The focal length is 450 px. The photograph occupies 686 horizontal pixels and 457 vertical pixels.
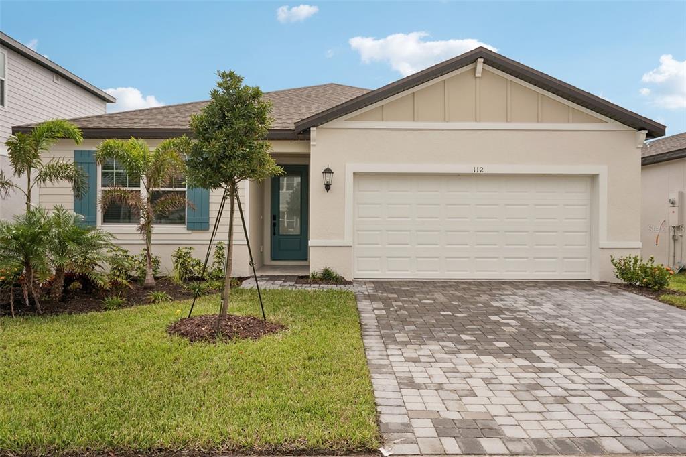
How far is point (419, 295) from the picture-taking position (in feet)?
26.2

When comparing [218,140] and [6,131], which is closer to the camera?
[218,140]

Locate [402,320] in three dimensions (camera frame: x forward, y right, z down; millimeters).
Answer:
(6250, 839, 1289)

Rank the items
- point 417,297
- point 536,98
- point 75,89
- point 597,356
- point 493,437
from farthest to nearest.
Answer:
point 75,89 > point 536,98 > point 417,297 > point 597,356 > point 493,437

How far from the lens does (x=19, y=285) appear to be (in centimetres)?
717

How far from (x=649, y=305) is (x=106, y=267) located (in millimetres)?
10513

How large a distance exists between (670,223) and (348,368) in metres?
12.3

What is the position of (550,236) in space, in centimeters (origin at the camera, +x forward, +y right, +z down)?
(969, 450, 17)

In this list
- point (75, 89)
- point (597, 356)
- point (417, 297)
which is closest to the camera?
point (597, 356)

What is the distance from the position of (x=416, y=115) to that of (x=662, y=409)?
23.3ft

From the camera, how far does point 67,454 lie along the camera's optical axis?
9.21 feet

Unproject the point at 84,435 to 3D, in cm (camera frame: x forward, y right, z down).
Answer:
(296, -171, 137)

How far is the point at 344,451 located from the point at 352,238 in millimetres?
6774

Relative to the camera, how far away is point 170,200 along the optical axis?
28.2 feet

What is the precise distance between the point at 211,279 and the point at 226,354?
5.00 m

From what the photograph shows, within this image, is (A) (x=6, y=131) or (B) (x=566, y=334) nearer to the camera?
(B) (x=566, y=334)

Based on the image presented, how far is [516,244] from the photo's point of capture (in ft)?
31.8

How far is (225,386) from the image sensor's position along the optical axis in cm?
372

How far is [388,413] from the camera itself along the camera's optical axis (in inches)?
132

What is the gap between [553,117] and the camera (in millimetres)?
9438

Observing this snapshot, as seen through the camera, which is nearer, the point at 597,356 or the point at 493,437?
the point at 493,437

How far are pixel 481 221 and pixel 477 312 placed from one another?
3379mm

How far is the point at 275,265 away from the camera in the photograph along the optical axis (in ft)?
38.4
